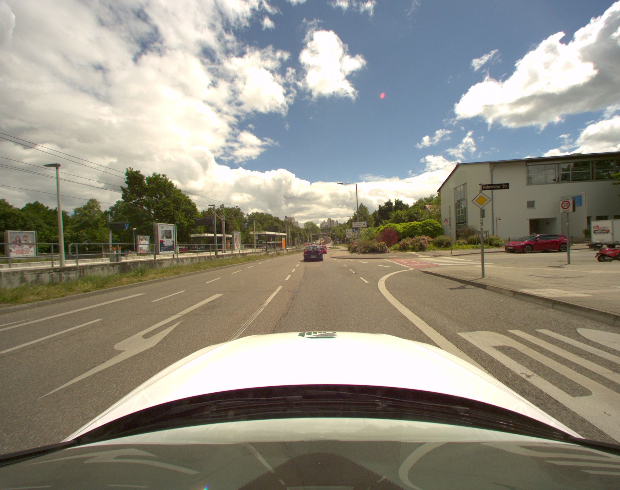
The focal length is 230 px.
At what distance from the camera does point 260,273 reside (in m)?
12.7

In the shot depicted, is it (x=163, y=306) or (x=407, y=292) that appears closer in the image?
(x=163, y=306)

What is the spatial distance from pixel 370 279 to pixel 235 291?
5.43 metres

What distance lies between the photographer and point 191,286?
8.82 metres

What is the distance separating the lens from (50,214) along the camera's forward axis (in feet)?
182

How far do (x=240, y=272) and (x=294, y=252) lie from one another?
2641cm

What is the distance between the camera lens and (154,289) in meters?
8.29

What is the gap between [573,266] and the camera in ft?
31.5

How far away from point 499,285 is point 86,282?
13137mm

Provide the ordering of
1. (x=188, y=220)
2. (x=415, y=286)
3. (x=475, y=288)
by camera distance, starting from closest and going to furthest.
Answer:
(x=475, y=288) < (x=415, y=286) < (x=188, y=220)

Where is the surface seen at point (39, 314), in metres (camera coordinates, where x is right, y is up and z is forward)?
(-6.41, -1.63, 5.41)

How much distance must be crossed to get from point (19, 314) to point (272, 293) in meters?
5.87

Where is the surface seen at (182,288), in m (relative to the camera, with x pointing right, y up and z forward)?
(-4.81, -1.62, 8.47)

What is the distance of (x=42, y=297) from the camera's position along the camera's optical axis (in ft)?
21.2

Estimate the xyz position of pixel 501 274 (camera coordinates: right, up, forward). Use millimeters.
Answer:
(6841, -1125, 8485)

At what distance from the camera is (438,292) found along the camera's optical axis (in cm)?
684

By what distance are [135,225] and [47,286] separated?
33.5m

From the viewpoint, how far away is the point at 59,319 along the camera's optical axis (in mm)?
5025

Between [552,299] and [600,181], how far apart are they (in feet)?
132

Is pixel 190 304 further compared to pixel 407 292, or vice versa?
pixel 407 292

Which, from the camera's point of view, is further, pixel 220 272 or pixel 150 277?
pixel 220 272

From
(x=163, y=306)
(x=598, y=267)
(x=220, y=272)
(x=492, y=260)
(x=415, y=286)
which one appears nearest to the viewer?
(x=163, y=306)

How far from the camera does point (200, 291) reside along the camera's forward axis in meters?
7.99
